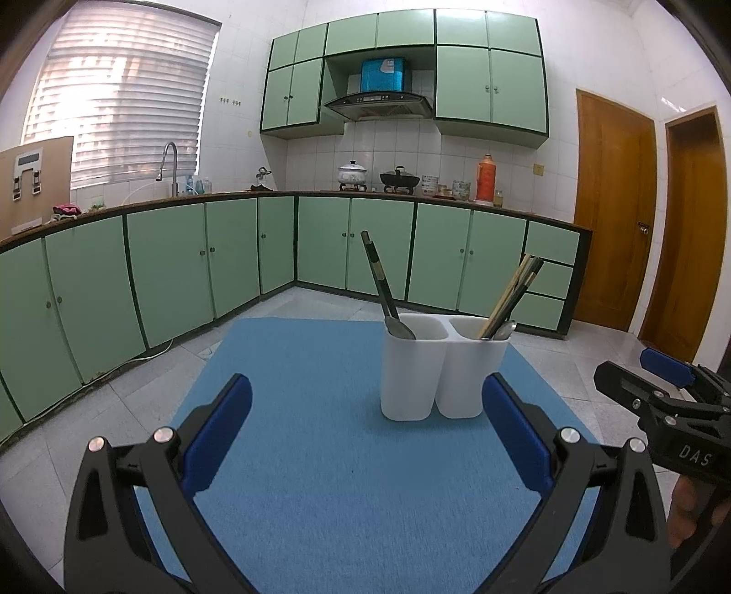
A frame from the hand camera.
Q: Pixel (378, 134) closer than pixel (471, 391)? Write 1 for yes and 0 for no.
A: 0
Q: Which of pixel (503, 214) and pixel (426, 157) is at the front, depth-wise? Reply in plain English.
A: Between pixel (503, 214) and pixel (426, 157), the one that comes first in depth is pixel (503, 214).
Q: Give me the range from the camera to pixel (264, 208). Reply in plain English.
A: From the viewpoint of this photo, pixel (264, 208) is 1.75 m away.
Q: Along the viewing direction, how far away is pixel (249, 266)? Reply in plain English.
A: Pixel (249, 266) is at a depth of 1.72 m.
Q: Please verify whether the lens is less than 3.3 m from pixel (533, 286). Write 1 for yes and 0 for no.
A: 1
